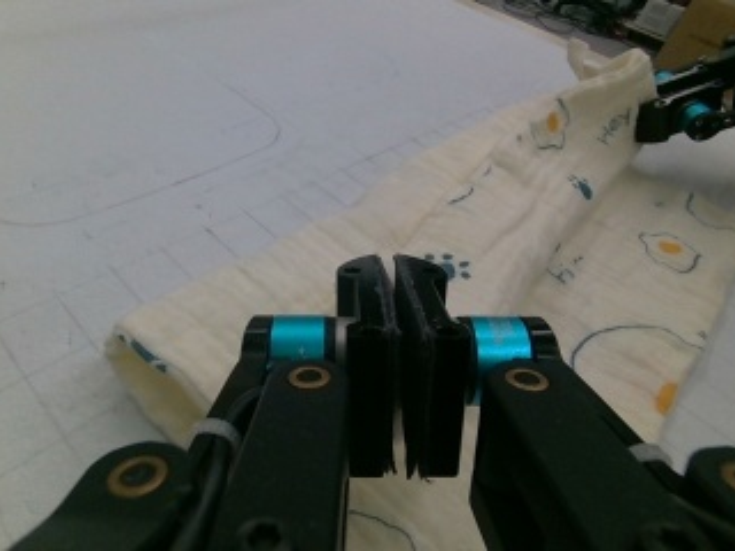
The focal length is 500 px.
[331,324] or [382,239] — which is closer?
[331,324]

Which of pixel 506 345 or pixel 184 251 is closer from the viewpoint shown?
pixel 506 345

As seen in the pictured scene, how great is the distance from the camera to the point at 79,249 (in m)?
0.18

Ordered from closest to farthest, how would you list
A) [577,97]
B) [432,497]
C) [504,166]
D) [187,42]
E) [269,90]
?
[432,497], [504,166], [577,97], [269,90], [187,42]

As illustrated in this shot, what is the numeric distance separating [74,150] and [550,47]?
41.5 centimetres

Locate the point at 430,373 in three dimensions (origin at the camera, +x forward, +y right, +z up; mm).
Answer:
(78, 10, -15)

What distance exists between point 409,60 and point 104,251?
0.28 meters

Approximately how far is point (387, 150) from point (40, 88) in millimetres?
183

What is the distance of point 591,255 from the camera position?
240mm

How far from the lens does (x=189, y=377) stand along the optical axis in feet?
0.44

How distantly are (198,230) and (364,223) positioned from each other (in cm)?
6.8

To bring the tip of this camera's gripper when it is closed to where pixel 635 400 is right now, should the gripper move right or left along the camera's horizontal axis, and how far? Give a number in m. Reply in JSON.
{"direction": "right", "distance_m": 0.092}

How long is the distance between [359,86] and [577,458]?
302 millimetres

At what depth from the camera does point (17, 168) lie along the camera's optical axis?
198 millimetres

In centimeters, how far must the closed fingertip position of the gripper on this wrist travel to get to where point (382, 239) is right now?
9.3

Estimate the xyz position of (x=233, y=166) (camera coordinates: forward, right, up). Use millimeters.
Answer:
(231, -63, 51)

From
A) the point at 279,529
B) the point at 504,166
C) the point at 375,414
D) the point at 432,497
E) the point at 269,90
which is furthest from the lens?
the point at 269,90

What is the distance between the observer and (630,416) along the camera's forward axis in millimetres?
177

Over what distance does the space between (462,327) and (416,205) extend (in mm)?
145

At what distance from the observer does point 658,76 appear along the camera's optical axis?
29.2 cm

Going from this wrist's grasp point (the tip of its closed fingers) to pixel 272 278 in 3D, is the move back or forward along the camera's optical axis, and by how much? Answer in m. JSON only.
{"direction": "forward", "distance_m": 0.065}

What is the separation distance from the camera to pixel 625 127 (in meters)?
0.28

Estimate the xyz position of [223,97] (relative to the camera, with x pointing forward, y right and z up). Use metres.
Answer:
(0.276, -0.081, 0.100)

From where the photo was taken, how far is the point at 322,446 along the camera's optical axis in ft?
0.19

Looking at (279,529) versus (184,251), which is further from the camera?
(184,251)

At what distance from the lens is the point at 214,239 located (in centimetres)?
19.4

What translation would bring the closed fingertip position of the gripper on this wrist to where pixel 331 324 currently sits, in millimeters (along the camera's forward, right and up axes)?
(-29, -9, -1)
